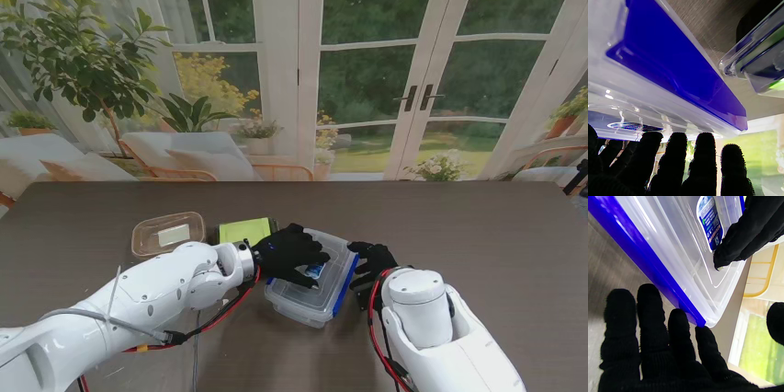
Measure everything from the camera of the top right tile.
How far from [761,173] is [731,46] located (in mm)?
355

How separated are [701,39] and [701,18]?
2.0 cm

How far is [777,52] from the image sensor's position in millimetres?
85

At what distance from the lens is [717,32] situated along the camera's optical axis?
0.128 meters

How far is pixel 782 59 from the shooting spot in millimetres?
85

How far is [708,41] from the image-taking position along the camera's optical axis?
0.138 m

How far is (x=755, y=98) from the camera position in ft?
0.954

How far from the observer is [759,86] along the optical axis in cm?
9.7

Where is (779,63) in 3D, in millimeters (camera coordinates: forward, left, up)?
(87, -48, 17)

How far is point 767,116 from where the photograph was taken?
41.9cm

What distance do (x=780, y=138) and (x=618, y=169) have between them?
356 mm

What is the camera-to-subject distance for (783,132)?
376mm

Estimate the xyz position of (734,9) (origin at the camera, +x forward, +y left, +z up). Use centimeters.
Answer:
(11.0, -3.2, 6.0)

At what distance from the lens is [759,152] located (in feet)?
1.330

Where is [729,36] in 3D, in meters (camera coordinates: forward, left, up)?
(0.135, -0.036, 0.051)
